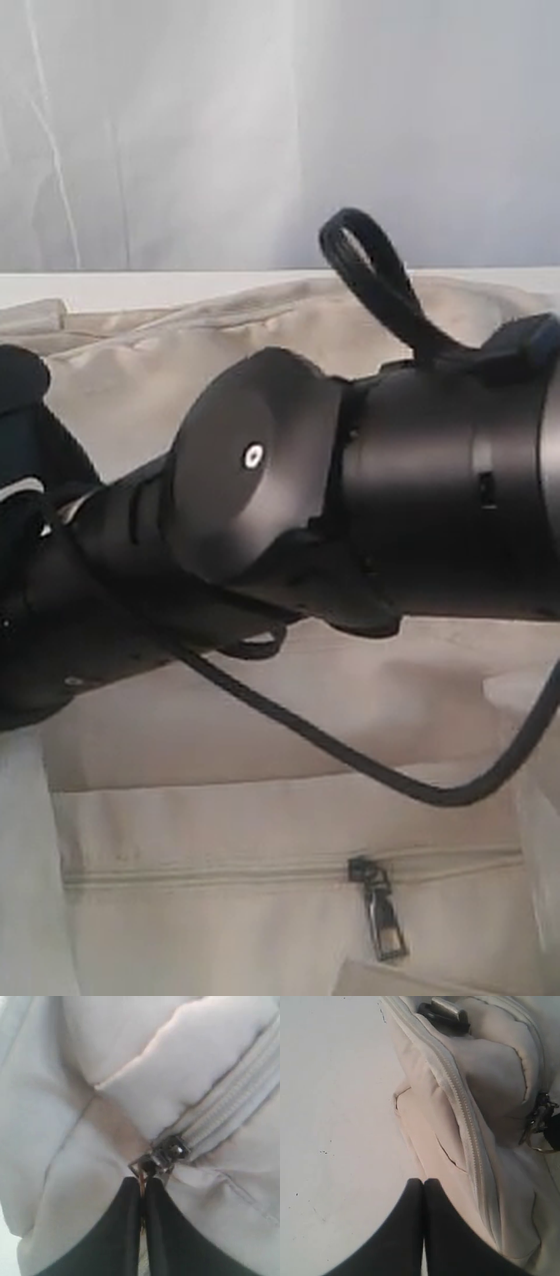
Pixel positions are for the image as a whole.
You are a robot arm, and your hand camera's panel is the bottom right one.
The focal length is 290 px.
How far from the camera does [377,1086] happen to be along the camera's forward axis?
15.34 inches

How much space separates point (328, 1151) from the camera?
1.172 feet

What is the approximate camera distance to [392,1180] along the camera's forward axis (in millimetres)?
337

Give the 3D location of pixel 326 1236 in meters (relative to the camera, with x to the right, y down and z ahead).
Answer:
(-0.101, 0.109, 0.320)

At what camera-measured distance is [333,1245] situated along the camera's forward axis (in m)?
0.32

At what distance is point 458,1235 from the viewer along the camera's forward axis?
3.04 inches

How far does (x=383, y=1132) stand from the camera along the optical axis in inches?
14.27

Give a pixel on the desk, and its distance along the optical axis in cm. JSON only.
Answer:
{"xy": [303, 1113], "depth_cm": 38.1}

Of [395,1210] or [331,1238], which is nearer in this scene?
[395,1210]

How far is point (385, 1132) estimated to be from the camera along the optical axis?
36.2cm

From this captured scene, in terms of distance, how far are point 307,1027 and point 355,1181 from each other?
0.847 ft

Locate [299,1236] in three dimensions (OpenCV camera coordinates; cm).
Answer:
(-13.2, 11.0, 32.2)

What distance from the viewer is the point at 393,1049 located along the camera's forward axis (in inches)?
16.18

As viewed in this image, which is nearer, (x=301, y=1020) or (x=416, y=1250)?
(x=416, y=1250)

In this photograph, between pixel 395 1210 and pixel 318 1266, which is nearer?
pixel 395 1210

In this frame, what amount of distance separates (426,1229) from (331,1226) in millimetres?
261

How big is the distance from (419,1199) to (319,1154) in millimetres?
288
